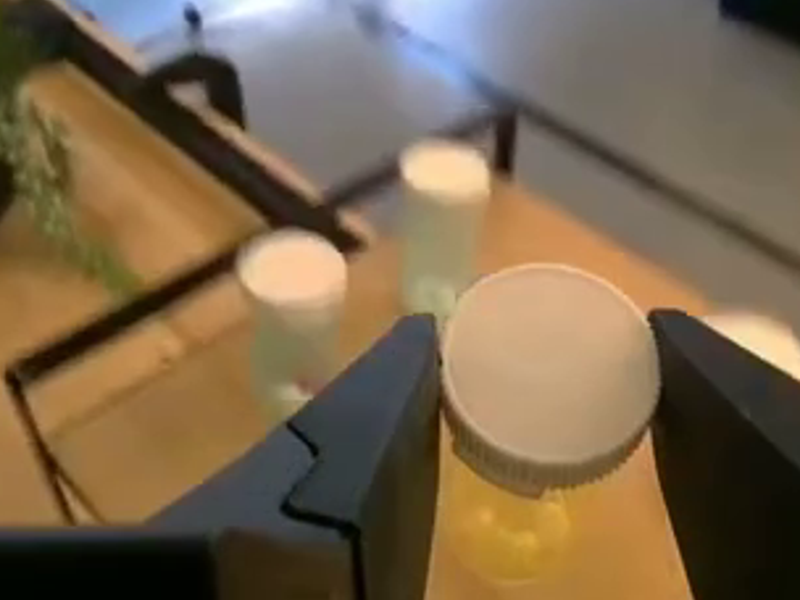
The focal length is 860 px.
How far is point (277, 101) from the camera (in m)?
2.262
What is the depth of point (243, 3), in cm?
265.7
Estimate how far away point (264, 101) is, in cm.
225.6
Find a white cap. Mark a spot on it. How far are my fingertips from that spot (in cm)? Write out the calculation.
Where the fingertips would meet: at (555, 347), depth ≈ 10.9 cm
White cap: at (551, 367), depth ≈ 9.5 cm
Forward = object depth - fingertip depth = 9.5 - 10.9 = -1.4 cm
Right of the fingertips ≈ -0.2 cm
Down from the fingertips ≈ 0.0 cm
Distance = √(forward² + right² + down²) = √((-1.4)² + (-0.2)² + 0.0²) = 1.4 cm
